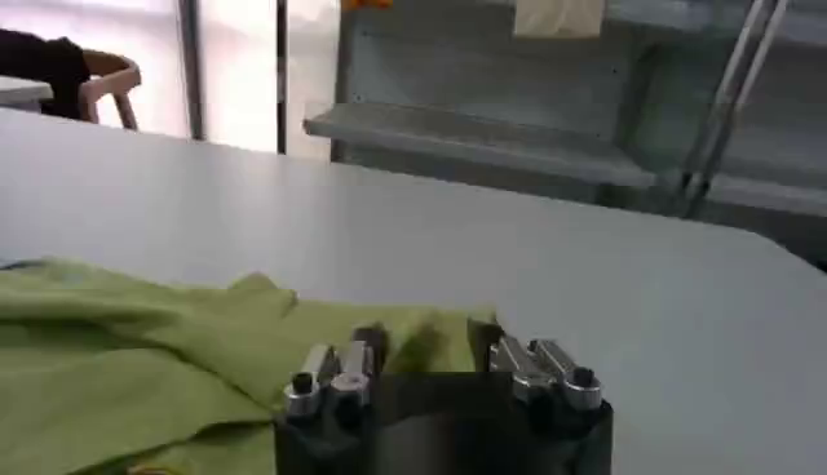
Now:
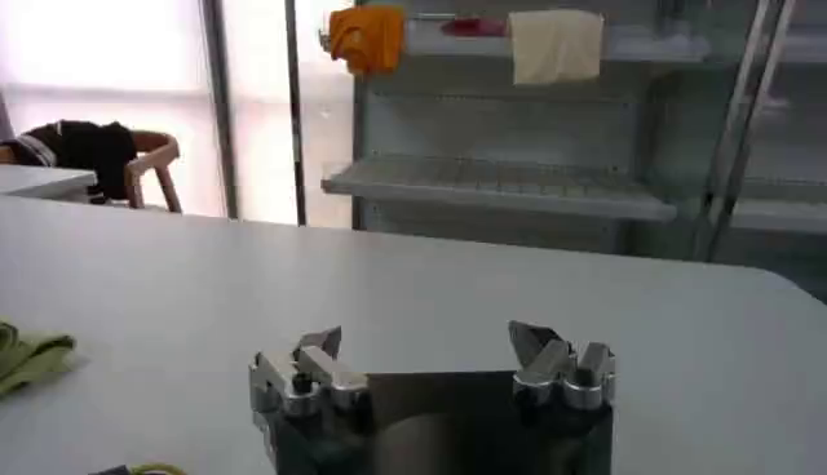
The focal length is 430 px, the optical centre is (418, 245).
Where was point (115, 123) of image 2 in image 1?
[64, 39]
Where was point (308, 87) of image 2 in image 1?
[292, 18]
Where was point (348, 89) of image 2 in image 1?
[333, 25]
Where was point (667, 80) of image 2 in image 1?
[659, 49]
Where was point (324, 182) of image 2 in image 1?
[306, 122]
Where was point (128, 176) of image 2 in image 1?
[82, 97]
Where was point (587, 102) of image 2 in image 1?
[578, 64]
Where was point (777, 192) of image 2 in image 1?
[747, 171]
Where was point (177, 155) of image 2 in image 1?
[138, 82]
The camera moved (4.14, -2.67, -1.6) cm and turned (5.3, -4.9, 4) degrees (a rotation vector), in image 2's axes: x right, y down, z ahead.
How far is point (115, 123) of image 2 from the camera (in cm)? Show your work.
Match in image 1: (64, 39)
Lens distortion: small
Without the rotation = (64, 39) rotated by (-5.3, 4.9, -4) degrees = (122, 118)
Shift in x = 122 - 115 = 7 px, too small to triangulate
Estimated depth ≈ 175.7 cm
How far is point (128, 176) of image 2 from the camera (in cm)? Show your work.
Match in image 1: (82, 97)
Lens distortion: small
Without the rotation = (82, 97) rotated by (-5.3, 4.9, -4) degrees = (137, 168)
Shift in x = 137 - 128 = 9 px, too small to triangulate
Estimated depth ≈ 138.1 cm
